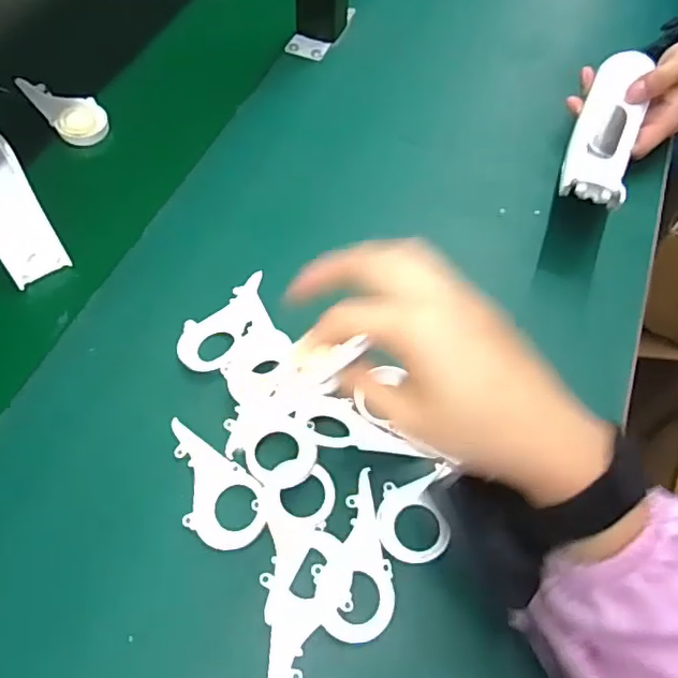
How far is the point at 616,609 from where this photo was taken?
0.877 feet

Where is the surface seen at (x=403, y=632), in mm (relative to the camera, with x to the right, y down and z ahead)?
(37, 165, 342)

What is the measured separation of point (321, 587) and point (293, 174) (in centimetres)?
35.1

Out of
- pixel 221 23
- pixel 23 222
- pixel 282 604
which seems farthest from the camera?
pixel 221 23

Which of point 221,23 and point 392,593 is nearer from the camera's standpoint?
point 392,593

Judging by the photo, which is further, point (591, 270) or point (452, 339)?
point (591, 270)

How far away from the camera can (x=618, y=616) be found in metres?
0.267

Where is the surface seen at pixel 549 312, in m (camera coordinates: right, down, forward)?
(0.163, -0.020, 0.471)

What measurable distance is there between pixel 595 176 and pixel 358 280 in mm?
296

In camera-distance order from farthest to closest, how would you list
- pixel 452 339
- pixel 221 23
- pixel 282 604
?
pixel 221 23, pixel 282 604, pixel 452 339

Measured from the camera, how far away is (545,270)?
491mm

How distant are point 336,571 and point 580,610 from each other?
13.6cm

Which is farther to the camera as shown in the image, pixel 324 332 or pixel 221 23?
pixel 221 23

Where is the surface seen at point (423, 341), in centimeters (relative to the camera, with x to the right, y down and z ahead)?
(3.9, 0.1, 28.0)

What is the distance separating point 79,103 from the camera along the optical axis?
56.7cm

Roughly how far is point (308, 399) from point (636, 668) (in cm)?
22.8

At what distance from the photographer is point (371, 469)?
15.07 inches

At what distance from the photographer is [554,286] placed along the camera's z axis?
483 millimetres

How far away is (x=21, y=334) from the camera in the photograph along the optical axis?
480mm

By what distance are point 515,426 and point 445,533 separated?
123mm

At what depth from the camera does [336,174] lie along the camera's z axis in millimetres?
551

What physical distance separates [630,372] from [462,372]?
22.8cm

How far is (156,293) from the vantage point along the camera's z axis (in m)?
0.456
